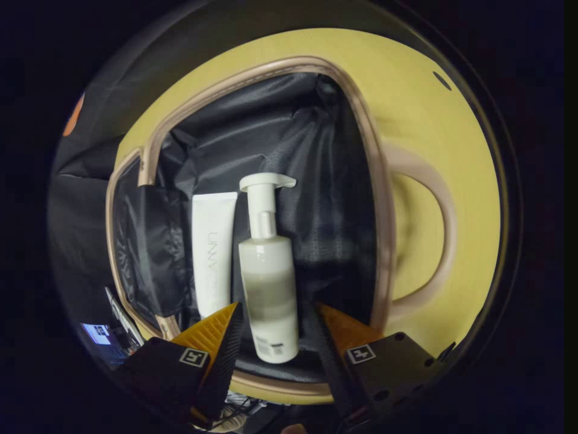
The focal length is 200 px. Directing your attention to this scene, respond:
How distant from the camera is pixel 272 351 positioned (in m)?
0.121

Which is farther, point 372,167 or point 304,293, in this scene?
point 304,293

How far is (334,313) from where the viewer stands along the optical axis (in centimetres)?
11.3

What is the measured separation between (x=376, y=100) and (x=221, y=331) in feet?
0.798

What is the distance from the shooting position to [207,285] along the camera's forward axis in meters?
0.167

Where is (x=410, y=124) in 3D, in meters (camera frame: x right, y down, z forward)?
(0.112, -0.098, 0.136)

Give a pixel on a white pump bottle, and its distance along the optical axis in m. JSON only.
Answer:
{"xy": [266, 271], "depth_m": 0.125}

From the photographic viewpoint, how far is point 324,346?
0.271 feet

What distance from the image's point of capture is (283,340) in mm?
123

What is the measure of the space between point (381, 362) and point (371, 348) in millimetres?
11

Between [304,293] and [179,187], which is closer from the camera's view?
[304,293]

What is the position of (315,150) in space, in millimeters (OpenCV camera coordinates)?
(24, -66, 163)

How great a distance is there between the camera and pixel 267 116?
17.6 cm

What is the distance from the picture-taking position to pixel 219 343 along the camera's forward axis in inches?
2.92

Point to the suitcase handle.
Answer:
(450, 223)

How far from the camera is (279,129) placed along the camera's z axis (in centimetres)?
17.7

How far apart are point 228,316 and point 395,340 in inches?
3.92

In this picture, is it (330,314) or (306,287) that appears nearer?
(330,314)

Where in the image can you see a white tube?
(212, 253)

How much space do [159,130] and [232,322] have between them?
9.42 inches
